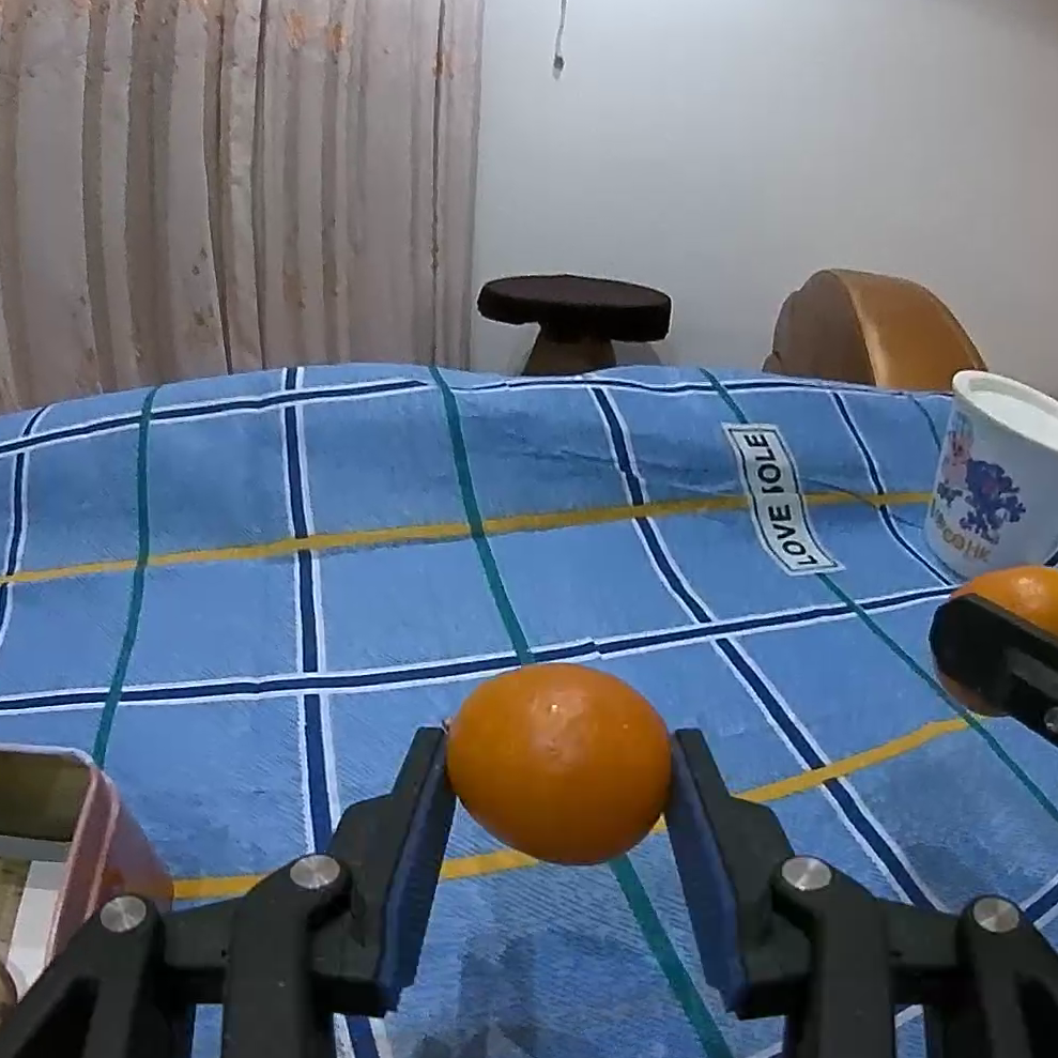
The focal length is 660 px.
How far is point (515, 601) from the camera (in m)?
0.262
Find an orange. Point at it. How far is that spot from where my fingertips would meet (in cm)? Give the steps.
Where the fingertips would meet: pixel (551, 749), depth: about 13.1 cm
Orange: pixel (557, 763), depth: about 10.0 cm
Forward = object depth - fingertip depth = 10.0 - 13.1 = -3.1 cm
Right of the fingertips: about 0.1 cm
Down from the fingertips: about -0.6 cm
Straight-line distance = sqrt(forward^2 + right^2 + down^2) = sqrt((-3.1)^2 + 0.1^2 + (-0.6)^2) = 3.2 cm
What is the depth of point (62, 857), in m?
0.140
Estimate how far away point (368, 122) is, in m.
1.538
